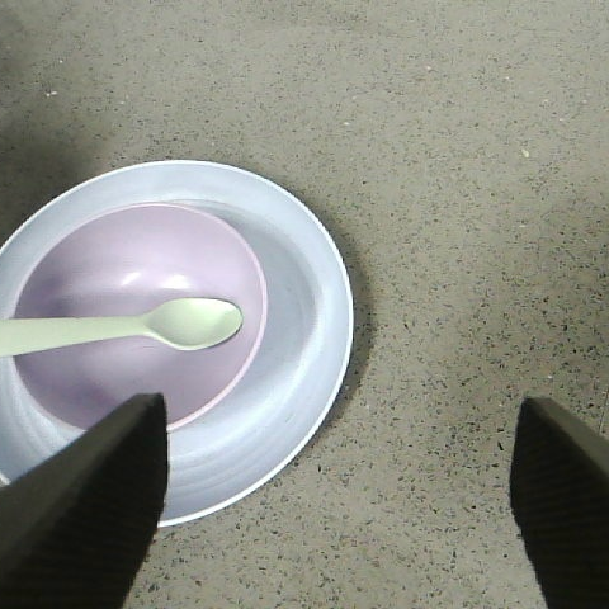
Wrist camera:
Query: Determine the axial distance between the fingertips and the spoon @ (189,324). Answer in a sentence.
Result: The approach-axis offset between the TCP and the spoon @ (189,324) is 23.1 centimetres.
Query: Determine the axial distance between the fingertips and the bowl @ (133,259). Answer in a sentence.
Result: The approach-axis offset between the TCP and the bowl @ (133,259) is 26.0 centimetres.
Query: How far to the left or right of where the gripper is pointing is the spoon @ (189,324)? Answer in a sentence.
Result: Laterally, the spoon @ (189,324) lies away from the gripper tips by 8.8 centimetres left.
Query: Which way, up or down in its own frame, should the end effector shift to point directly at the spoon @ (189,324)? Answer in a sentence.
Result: To aim directly at the spoon @ (189,324), the end effector must shift, in its own frame, down.
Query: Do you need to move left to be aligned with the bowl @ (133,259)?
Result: Yes.
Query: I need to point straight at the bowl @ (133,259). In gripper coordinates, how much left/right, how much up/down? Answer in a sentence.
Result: To line the gripper up with the bowl @ (133,259) in its own frame, it should move 12.5 centimetres left and 5.2 centimetres down.
